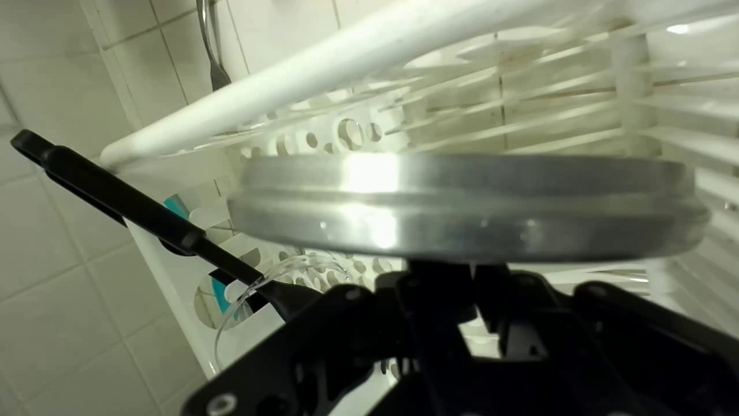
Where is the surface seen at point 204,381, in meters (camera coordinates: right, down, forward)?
(-0.250, 0.256, 0.633)

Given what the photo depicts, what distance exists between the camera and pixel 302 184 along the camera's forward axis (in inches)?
4.42

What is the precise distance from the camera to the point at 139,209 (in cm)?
34.3

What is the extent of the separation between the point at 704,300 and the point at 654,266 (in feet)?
0.108

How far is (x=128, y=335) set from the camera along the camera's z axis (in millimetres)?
545

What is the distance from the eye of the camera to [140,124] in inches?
20.47

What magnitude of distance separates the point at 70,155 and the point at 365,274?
25.2cm

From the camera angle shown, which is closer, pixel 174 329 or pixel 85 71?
pixel 85 71

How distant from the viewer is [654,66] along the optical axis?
7.64 inches

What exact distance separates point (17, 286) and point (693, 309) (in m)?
0.593

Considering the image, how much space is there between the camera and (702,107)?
0.601ft

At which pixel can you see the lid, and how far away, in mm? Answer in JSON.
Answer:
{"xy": [462, 213], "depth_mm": 93}

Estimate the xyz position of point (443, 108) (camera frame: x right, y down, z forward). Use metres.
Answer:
(0.046, -0.065, 0.271)

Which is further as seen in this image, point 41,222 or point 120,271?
point 120,271

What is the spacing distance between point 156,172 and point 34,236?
216 mm

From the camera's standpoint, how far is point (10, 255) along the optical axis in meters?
0.445

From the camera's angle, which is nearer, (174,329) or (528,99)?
(528,99)

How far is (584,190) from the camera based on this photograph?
9.3 centimetres
